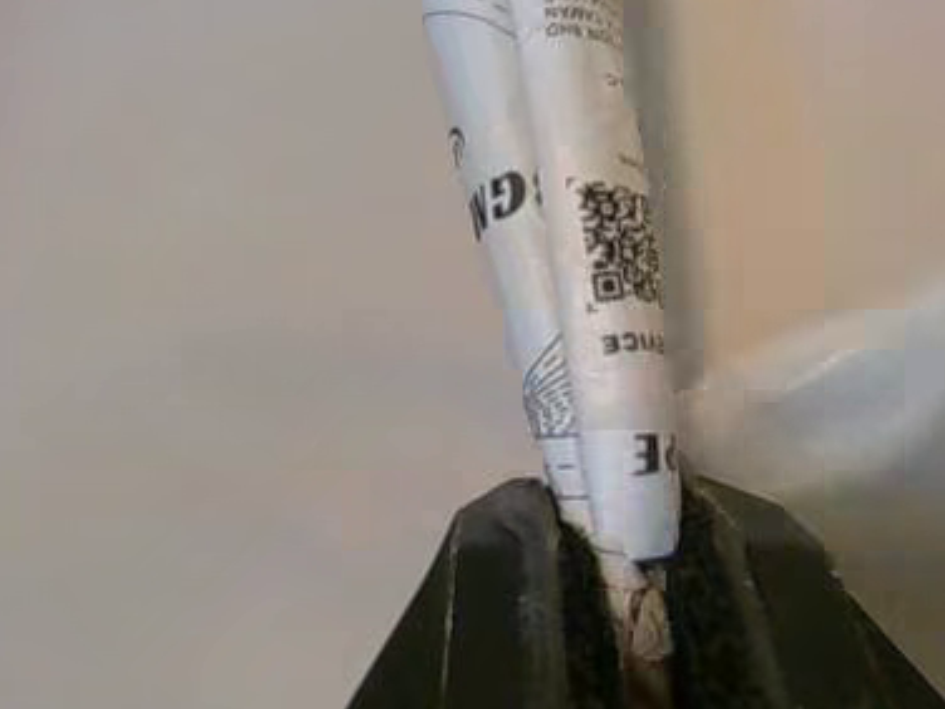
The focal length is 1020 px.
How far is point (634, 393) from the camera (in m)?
0.084
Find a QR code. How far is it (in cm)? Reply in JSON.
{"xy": [622, 247], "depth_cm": 8.7}
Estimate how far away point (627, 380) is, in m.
0.084
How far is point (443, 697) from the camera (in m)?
0.066
